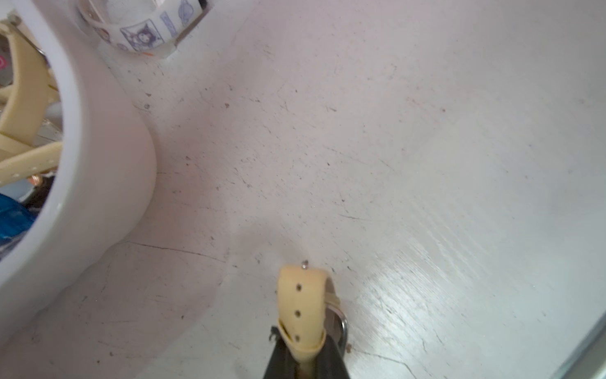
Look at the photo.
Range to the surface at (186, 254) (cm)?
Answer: It's 14.3 centimetres away.
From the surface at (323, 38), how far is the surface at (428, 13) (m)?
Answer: 0.057 metres or so.
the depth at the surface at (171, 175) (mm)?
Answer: I'd estimate 147 millimetres.
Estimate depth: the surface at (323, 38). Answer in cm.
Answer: Estimated at 14.9 centimetres.
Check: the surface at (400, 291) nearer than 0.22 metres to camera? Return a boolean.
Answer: true
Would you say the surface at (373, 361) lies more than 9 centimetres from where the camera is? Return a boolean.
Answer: true
